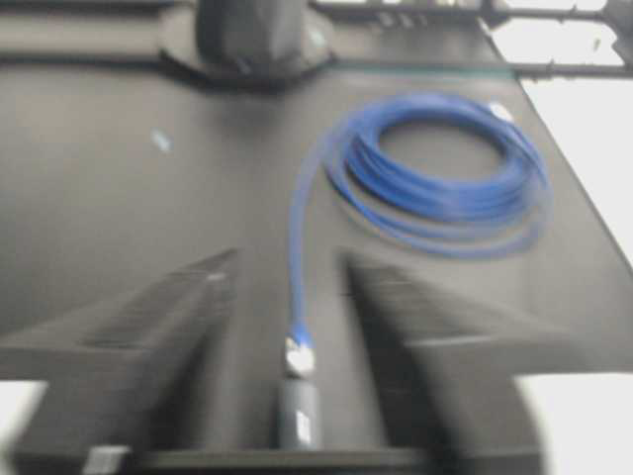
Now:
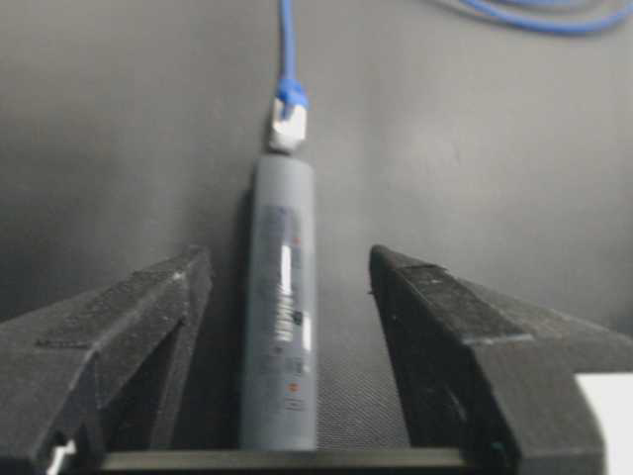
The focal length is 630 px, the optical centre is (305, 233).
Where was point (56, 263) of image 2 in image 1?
out of view
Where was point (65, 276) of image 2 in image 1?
out of view
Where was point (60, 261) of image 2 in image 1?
out of view
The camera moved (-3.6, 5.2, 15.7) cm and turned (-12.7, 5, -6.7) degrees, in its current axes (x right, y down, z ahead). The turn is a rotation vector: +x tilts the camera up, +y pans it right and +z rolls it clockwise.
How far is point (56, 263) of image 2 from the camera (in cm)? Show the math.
In image 1: out of view, so can't triangulate
Depth by eye ≈ 21.5 cm
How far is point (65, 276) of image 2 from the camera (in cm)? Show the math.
In image 1: out of view, so can't triangulate
Depth by eye ≈ 21.4 cm
